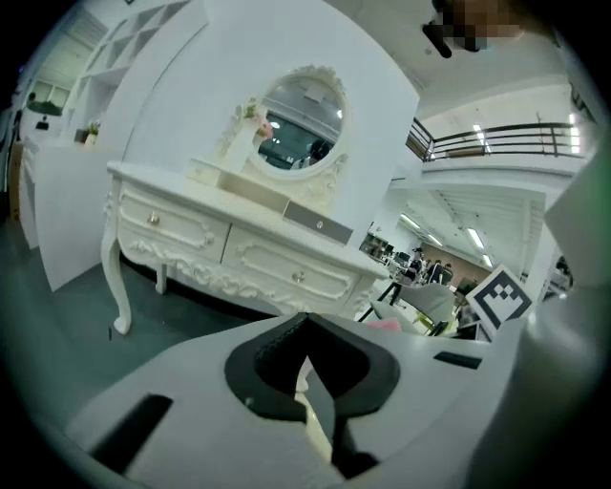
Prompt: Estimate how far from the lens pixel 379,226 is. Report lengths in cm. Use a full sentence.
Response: The range from the camera to pixel 379,226 is 373.7 centimeters.

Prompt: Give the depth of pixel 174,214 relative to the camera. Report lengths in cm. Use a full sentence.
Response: The distance from the camera to pixel 174,214 is 27.6 centimeters.

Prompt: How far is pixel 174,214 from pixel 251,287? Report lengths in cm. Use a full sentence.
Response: The estimated distance from pixel 251,287 to pixel 174,214 is 27.5 centimeters.

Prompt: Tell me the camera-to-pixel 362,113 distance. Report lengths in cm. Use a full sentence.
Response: Measured from the camera, pixel 362,113 is 61.0 centimeters away.

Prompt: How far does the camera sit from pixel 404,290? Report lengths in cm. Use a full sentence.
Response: Looking through the camera, pixel 404,290 is about 100.9 centimeters away.

